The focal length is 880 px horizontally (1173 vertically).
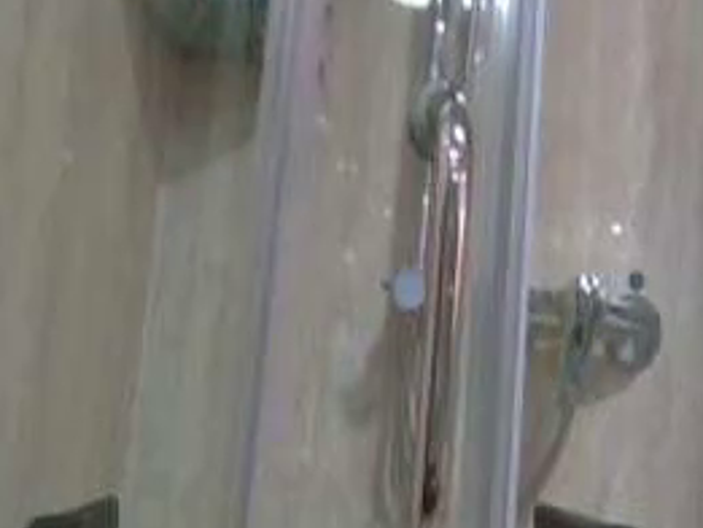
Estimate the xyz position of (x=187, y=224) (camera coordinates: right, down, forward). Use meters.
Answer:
(-0.228, -0.041, 1.195)

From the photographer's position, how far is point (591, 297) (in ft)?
3.703

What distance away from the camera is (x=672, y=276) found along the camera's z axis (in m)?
1.136

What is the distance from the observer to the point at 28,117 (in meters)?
0.864

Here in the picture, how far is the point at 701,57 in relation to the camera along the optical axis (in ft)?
3.850

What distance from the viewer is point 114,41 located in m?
1.037

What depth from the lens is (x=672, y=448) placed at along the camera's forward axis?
3.613 ft

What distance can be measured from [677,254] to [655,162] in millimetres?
94

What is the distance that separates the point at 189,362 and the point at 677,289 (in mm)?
634

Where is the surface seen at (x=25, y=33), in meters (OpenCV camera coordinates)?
(-0.327, -0.173, 0.846)

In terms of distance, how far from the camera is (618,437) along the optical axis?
1107 millimetres

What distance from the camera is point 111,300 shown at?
3.533 ft

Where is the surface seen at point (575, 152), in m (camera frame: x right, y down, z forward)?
(0.292, -0.111, 1.169)

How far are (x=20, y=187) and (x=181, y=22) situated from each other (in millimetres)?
375

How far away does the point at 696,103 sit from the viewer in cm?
116.6
